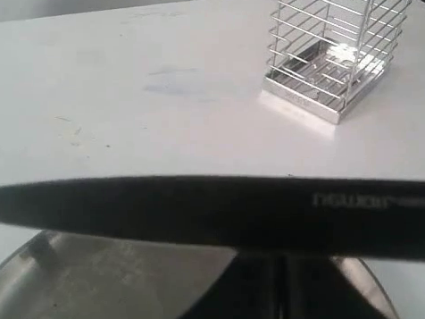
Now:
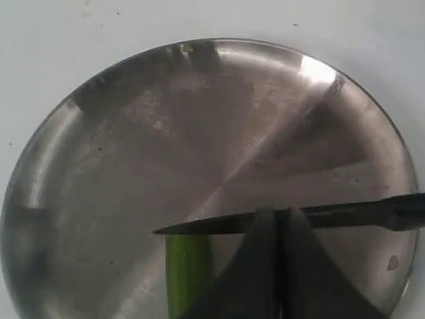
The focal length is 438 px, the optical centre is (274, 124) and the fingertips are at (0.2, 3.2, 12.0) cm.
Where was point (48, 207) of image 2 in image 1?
out of view
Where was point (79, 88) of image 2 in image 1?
[36, 238]
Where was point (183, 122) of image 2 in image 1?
[159, 279]
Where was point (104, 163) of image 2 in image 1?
out of view
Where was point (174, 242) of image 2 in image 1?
out of view
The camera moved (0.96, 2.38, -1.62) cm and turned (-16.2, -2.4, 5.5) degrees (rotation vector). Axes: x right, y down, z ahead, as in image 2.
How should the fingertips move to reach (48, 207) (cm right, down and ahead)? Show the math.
In image 1: out of view, so can't triangulate
Depth by eye ≈ 28.4 cm
Right of the camera ≈ -14.5 cm
Down from the camera ≈ 5.3 cm
Offset = (right, down, depth) − fingertips = (-14.5, 5.3, 28.4) − (0.2, 3.2, 12.0) = (-14.7, 2.1, 16.4) cm
Would closing now pinch that exact spot? no
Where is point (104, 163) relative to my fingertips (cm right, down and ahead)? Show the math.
In image 1: out of view, so can't triangulate
Depth by eye ≈ 30.6 cm
Right of the camera = (x − centre x) × depth ÷ focal length = (104 − 274) × 30.6 ÷ 438 = -11.9 cm
Down from the camera = (y − centre y) × depth ÷ focal length = (163 − 124) × 30.6 ÷ 438 = 2.7 cm
Offset = (right, down, depth) − fingertips = (-11.9, 2.7, 30.6) − (0.2, 3.2, 12.0) = (-12.1, -0.5, 18.6) cm
Would closing now pinch that exact spot? no
